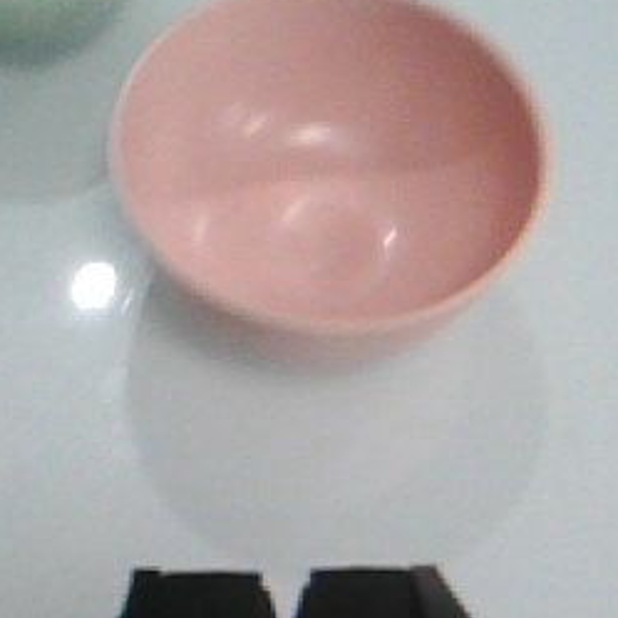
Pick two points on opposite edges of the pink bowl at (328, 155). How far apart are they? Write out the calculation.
Physical span ~ 13.7 cm
Opposite edges: (112, 157), (544, 157)
Apparent span = 544 - 112 = 432 px
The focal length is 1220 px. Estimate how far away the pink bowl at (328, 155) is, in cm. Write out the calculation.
Depth = focal length * physical span / apparent span = 1220 * 13.7 / 432 = 38.7 cm
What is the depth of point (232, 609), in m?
0.10
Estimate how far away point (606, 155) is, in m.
0.46
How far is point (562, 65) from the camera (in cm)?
48.0
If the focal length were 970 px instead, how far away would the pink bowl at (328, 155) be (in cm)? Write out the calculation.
Depth = focal length * physical span / apparent span = 970 * 13.7 / 432 = 30.8 cm
